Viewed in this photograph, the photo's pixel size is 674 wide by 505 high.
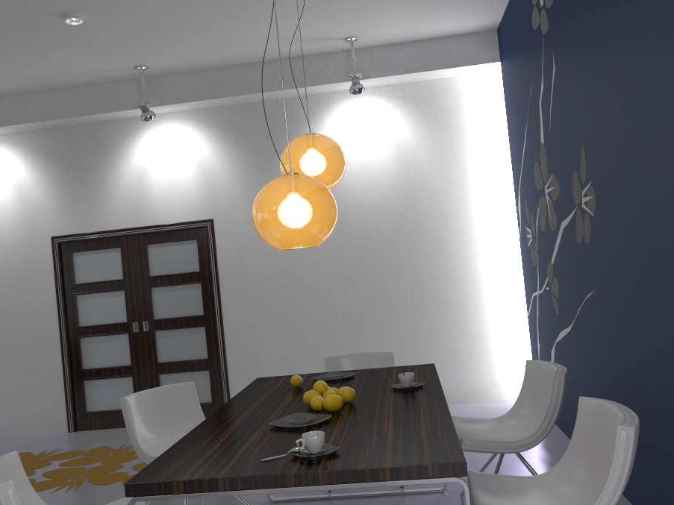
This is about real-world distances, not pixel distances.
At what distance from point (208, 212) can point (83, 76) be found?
175 cm

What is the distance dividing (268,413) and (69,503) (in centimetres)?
231

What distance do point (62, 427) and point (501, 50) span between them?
19.0 ft

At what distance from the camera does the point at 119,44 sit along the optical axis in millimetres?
5578

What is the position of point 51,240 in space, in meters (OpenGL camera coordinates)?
(-3.01, 0.13, -6.92)

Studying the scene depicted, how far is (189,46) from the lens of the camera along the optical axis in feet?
19.0

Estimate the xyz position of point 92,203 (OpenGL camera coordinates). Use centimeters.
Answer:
(-256, 52, -688)

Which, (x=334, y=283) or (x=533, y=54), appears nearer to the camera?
(x=533, y=54)

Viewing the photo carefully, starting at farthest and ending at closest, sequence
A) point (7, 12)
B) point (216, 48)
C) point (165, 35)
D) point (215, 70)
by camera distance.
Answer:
point (215, 70), point (216, 48), point (165, 35), point (7, 12)

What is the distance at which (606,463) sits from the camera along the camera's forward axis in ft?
8.10

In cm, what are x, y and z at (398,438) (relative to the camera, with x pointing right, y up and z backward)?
(23, -68, -242)

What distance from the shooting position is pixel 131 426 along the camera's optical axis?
3.80 m

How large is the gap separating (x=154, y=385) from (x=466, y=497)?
5.29m

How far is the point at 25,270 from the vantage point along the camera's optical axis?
6.95 m

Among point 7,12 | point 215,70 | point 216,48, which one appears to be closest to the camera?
point 7,12

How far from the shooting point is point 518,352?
644 centimetres

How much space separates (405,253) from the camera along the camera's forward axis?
6559 mm

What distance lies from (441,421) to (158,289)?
4.79 meters

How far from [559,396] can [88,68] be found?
5.04 m

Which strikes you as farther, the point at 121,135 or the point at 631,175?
the point at 121,135

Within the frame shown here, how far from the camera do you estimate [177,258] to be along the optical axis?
683cm

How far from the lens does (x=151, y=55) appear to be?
233 inches

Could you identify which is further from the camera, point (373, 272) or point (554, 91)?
point (373, 272)
